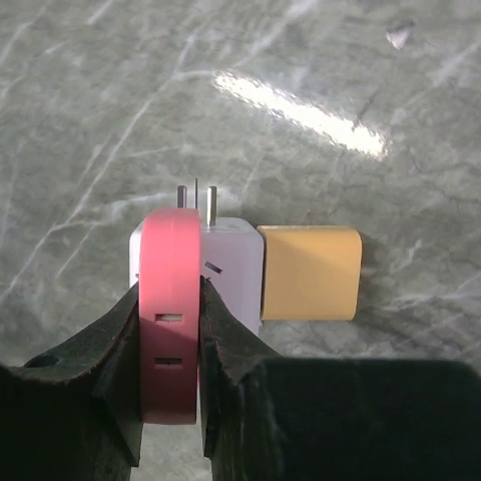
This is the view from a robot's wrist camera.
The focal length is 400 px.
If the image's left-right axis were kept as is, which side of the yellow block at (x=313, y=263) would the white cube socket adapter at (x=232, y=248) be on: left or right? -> Left
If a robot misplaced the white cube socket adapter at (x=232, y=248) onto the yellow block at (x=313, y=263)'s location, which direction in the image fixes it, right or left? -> Left
